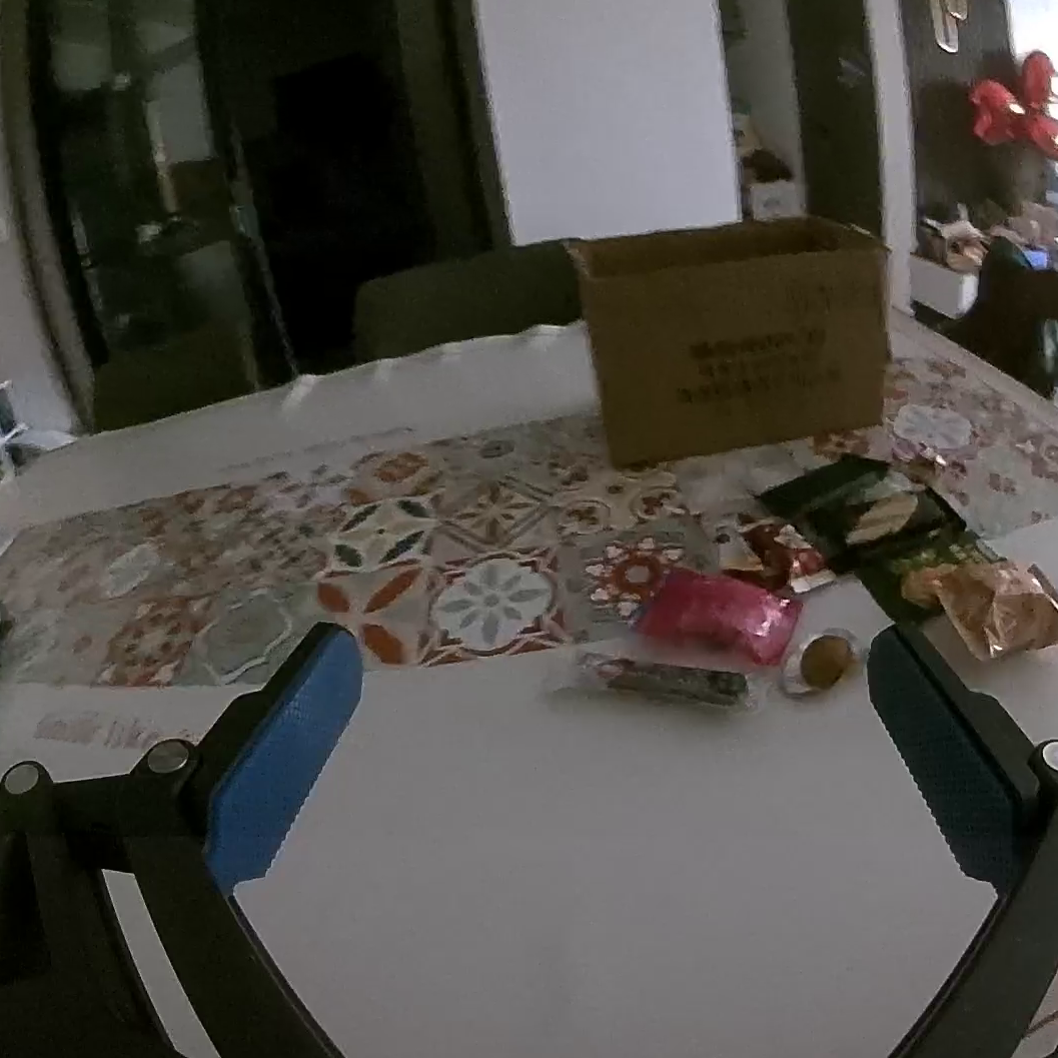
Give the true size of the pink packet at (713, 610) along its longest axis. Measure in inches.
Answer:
The longest visible dimension of the pink packet at (713, 610) is 3.0 inches.
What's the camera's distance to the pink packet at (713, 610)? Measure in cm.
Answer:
The distance from the camera to the pink packet at (713, 610) is 30.2 centimeters.
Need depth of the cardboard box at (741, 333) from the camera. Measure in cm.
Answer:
Seen from the camera, the cardboard box at (741, 333) lies at a depth of 42.9 centimeters.
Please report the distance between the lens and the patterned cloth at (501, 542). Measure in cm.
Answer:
The camera sees the patterned cloth at (501, 542) at a depth of 41.7 centimeters.
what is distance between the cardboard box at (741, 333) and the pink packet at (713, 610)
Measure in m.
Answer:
Measured in 3D, the distance from the cardboard box at (741, 333) to the pink packet at (713, 610) is 0.212 meters.
